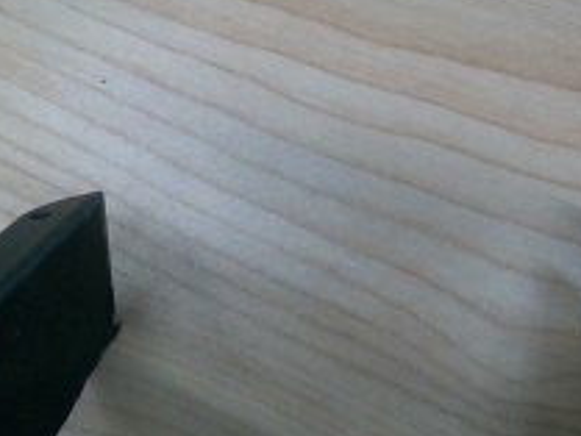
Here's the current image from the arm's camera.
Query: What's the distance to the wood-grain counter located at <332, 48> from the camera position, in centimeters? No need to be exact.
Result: Estimated at 13 centimeters.
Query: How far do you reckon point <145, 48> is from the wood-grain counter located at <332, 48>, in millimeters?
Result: About 40 millimeters apart.
